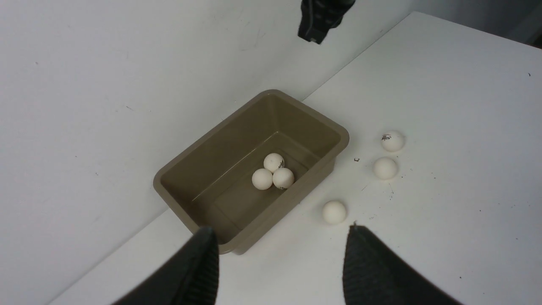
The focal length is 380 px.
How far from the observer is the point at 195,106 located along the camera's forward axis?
26.66 inches

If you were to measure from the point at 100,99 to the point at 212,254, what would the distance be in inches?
20.39

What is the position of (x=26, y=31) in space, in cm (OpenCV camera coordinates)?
(-29.1, -14.8, 45.3)

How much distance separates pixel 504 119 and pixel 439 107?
11.2cm

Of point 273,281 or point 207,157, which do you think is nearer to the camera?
point 273,281

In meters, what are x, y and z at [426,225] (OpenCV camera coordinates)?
(0.242, 0.109, 0.607)

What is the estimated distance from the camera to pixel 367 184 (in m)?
0.680

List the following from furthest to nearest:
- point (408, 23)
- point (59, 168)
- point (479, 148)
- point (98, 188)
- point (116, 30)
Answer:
1. point (408, 23)
2. point (479, 148)
3. point (98, 188)
4. point (59, 168)
5. point (116, 30)

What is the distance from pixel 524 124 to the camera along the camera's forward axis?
2.249 ft

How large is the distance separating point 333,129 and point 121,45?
356 mm

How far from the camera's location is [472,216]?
1.970ft

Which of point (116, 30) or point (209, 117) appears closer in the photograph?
point (116, 30)

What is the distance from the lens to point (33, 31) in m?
0.457

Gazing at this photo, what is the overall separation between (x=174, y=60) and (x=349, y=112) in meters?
0.377

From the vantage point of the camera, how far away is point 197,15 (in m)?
0.590

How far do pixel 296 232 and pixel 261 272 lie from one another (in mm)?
88

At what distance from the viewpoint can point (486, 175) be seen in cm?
64.0

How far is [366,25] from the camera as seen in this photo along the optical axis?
0.882 meters

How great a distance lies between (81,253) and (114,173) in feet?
0.533

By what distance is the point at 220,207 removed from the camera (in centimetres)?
71.5

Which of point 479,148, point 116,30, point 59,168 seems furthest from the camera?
point 479,148

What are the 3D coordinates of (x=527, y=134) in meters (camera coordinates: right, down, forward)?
(0.446, -0.041, 0.672)

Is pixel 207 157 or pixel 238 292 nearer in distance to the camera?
pixel 238 292
